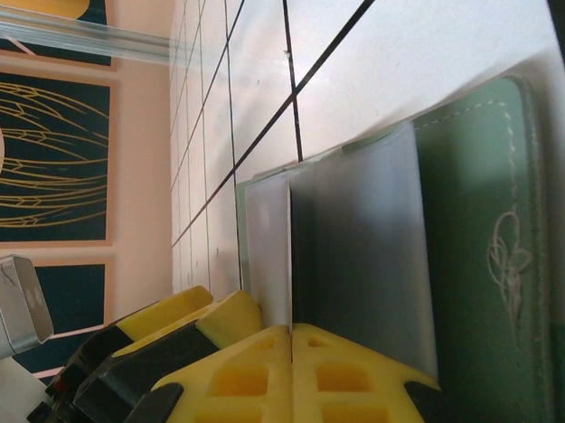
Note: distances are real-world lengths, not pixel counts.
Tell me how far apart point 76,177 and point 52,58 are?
243 millimetres

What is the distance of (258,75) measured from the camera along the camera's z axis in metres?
0.20

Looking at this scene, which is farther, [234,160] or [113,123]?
[113,123]

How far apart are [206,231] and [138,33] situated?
58.2cm

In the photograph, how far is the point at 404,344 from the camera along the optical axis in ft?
0.28

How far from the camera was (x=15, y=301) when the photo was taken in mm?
152

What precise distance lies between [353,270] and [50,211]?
67.1cm

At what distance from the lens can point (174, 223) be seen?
0.58 metres

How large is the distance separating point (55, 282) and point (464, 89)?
27.20 inches

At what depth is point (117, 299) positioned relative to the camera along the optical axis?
62.6cm

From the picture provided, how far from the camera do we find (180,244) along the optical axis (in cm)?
50.8

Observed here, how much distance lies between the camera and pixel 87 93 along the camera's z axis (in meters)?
0.69

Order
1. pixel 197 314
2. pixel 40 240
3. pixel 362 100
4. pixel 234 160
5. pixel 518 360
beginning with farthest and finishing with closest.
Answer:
pixel 40 240, pixel 234 160, pixel 197 314, pixel 362 100, pixel 518 360

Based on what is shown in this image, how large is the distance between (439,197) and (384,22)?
5.6 centimetres

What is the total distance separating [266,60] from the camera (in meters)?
0.19

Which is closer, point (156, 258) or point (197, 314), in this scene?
point (197, 314)

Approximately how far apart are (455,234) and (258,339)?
0.160 ft

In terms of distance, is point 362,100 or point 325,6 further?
point 325,6

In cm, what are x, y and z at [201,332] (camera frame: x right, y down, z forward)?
(-3.2, 4.7, 13.8)

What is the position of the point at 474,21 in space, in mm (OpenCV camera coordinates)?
(40, -40, 74)

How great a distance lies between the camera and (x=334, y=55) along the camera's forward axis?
0.13 meters

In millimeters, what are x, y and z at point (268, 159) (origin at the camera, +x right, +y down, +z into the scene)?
(-7, -27, 184)

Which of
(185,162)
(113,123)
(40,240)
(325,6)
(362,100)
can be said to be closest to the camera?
(362,100)
